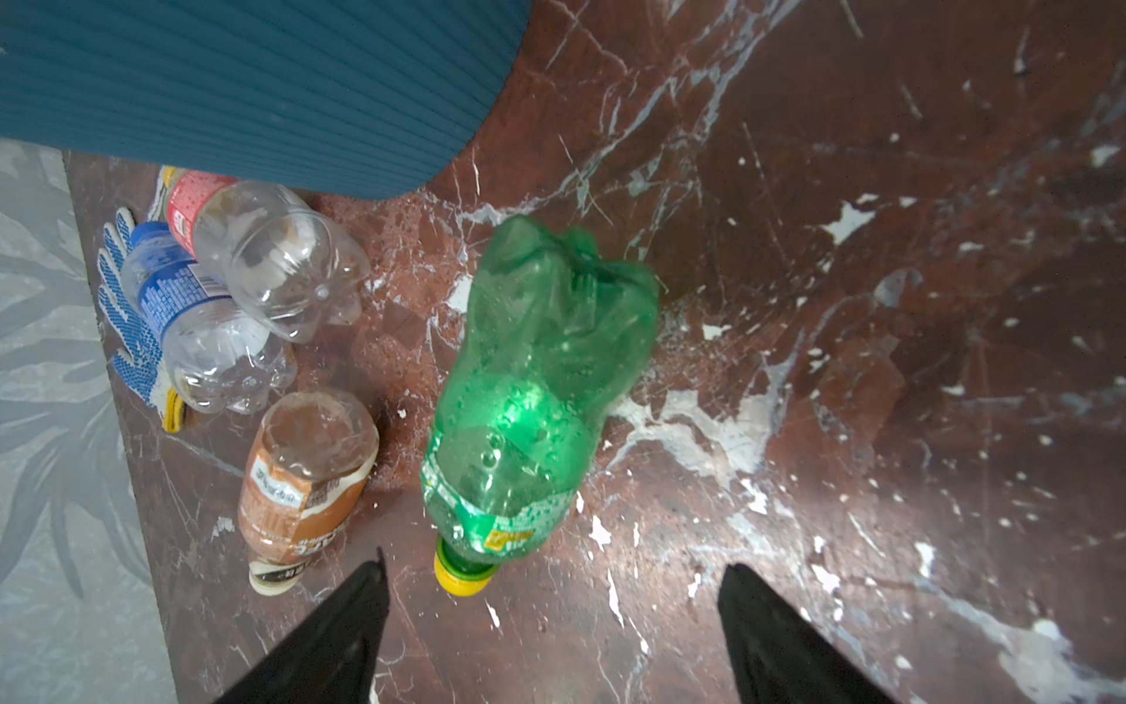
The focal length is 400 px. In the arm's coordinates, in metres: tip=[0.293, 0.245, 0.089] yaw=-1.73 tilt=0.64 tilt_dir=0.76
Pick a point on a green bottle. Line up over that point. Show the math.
Green bottle: at (560, 326)
Spot straight below the gripper: (643, 469)
Gap right in the picture: about -0.004 m
Gap up in the picture: about 0.056 m
Picture right, in the arm's axes = (cos(yaw), sin(yaw)) = (cos(-1.73), sin(-1.73)) = (-0.159, -0.987)
Picture up, in the arm's axes = (-sin(yaw), cos(yaw)) = (0.987, -0.159)
Move = gap right * picture right + gap up * picture up = -0.004 * (-0.159, -0.987) + 0.056 * (0.987, -0.159) = (0.056, -0.005) m
Target = tip + move = (0.293, 0.245) + (0.056, -0.005) = (0.349, 0.240) m
Distance to move = sqrt(0.056^2 + (-0.005)^2) = 0.056 m
Lined up to begin with (within 0.02 m)? 0.056 >= 0.02, so no
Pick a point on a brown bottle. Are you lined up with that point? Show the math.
Brown bottle: at (311, 460)
Spot straight below the gripper: (643, 469)
Gap right in the picture: about -0.144 m
Gap up in the picture: about -0.006 m (as if seen from straight overhead; perspective puts the point's pixel above the landing spot)
Picture right, in the arm's axes = (cos(yaw), sin(yaw)) = (cos(-1.73), sin(-1.73)) = (-0.159, -0.987)
Picture up, in the arm's axes = (-sin(yaw), cos(yaw)) = (0.987, -0.159)
Move = gap right * picture right + gap up * picture up = -0.144 * (-0.159, -0.987) + (-0.006) * (0.987, -0.159) = (0.017, 0.143) m
Target = tip + move = (0.293, 0.245) + (0.017, 0.143) = (0.310, 0.388) m
Distance to move = sqrt(0.017^2 + 0.143^2) = 0.144 m
Lined up (within 0.02 m)? 0.144 >= 0.02, so no
